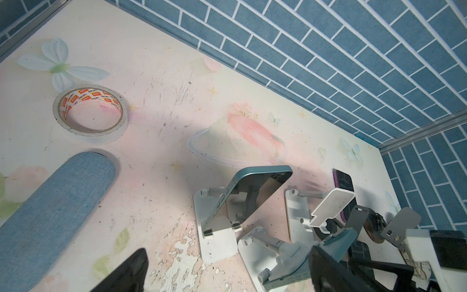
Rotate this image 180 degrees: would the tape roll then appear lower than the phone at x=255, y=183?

yes

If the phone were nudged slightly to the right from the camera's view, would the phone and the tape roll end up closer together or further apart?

further apart

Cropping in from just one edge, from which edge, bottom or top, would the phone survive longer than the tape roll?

top

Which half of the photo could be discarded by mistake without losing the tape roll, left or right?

right

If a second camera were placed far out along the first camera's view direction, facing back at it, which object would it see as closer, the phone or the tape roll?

the tape roll

